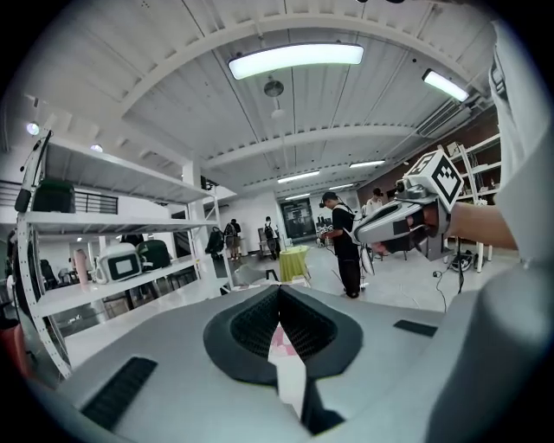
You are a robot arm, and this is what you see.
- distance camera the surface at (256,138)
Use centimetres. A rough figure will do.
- 224 cm
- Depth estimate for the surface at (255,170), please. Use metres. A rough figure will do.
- 3.59 m
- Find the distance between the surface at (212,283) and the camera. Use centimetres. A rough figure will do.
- 162 cm
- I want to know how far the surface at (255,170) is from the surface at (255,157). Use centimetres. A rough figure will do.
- 74 cm
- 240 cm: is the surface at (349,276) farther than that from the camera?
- no
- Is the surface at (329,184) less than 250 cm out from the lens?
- no
